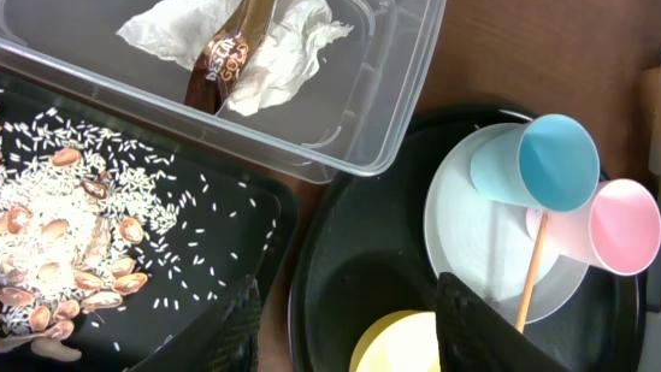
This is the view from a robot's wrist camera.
In the gripper's own coordinates, how far up or down is the gold foil wrapper at pixel (236, 28) from its approach axis in m?
=> Around 0.03 m up, I think.
is the gold foil wrapper at pixel (236, 28) more right than the gripper fingers
=> no
What's the distance to the pink cup at pixel (626, 225) from the camera position in m?
=> Close to 0.32 m.
Relative to the gripper, is the pink cup at pixel (626, 225) on the left?
=> no
Estimate how much forward motion is left before the fingertips come level with the blue cup at pixel (556, 161). Give it in m.
=> Looks like 0.22 m.
Where does the black bin at pixel (206, 253) sit, left or right, with respect to the gripper?
=> Confirmed: left.
